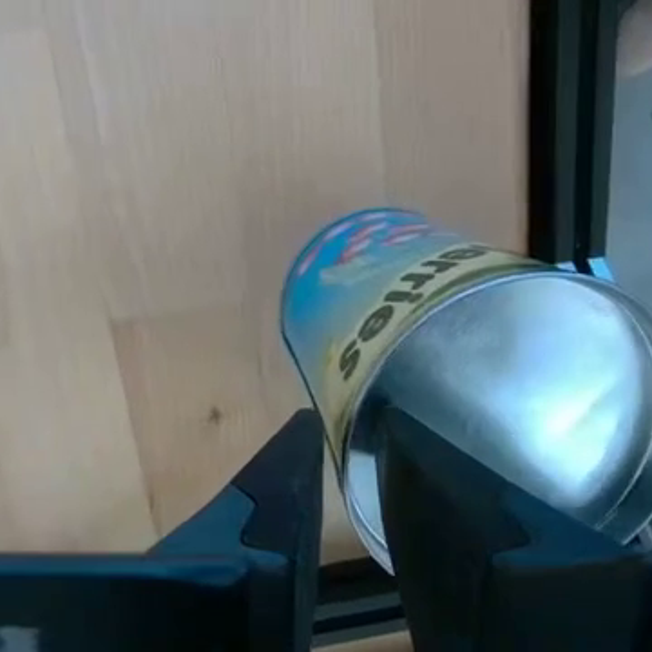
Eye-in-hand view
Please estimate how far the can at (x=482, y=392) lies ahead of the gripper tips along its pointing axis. about 0.7cm
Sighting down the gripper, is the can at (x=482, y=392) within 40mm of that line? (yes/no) yes
